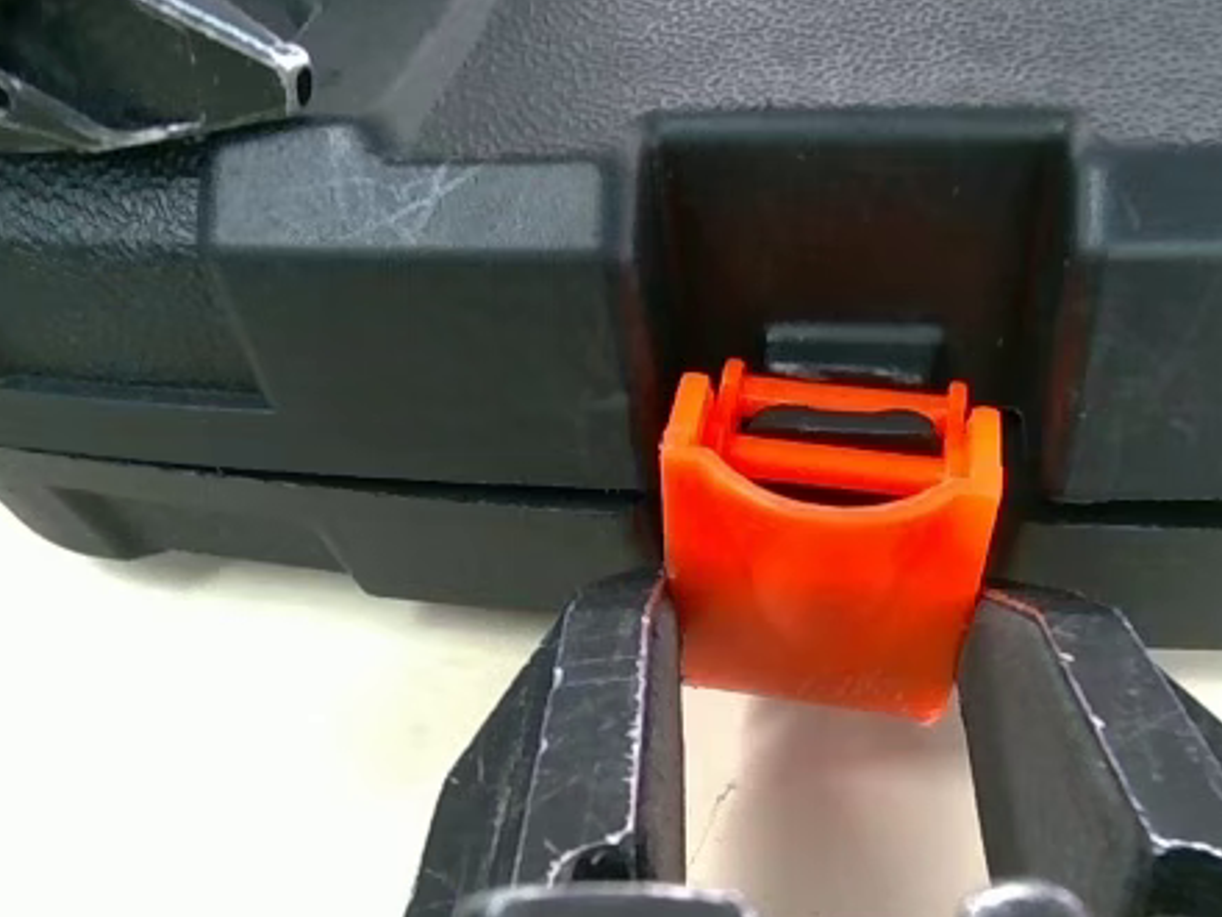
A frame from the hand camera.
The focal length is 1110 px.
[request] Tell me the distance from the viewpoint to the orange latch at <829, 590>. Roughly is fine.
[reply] about 9 centimeters
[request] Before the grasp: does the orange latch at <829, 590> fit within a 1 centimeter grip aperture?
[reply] no
